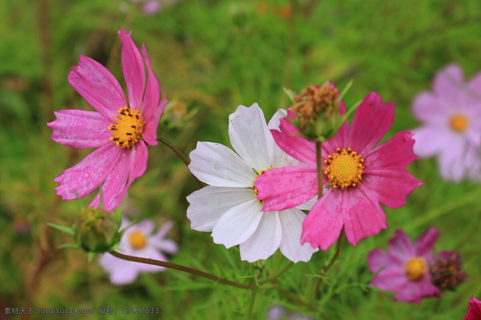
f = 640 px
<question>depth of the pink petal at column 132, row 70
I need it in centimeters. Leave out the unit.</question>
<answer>26.0</answer>
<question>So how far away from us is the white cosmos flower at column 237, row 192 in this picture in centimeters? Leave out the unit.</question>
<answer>25.0</answer>
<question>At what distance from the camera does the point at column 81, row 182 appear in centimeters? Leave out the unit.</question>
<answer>26.0</answer>
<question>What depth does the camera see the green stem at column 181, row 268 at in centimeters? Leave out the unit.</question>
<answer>23.8</answer>
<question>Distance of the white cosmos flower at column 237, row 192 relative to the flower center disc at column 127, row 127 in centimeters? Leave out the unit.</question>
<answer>5.3</answer>
